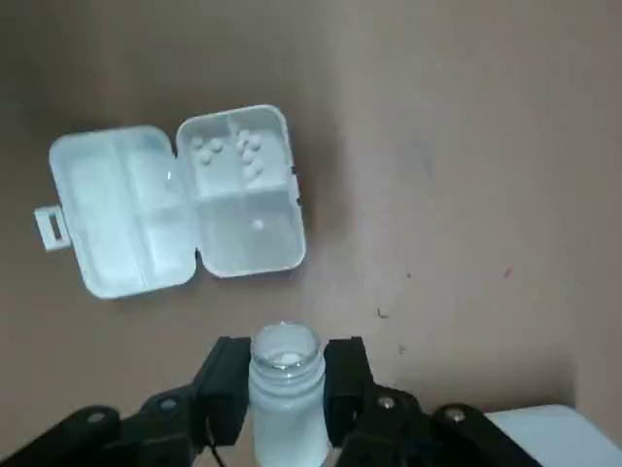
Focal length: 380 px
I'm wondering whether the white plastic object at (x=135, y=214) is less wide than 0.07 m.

no

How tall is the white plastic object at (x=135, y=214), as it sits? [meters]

I'd say 0.035 m.

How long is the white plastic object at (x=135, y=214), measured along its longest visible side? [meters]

I make the white plastic object at (x=135, y=214) about 0.164 m.

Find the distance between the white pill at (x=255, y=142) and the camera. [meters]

It's 0.249 m away.

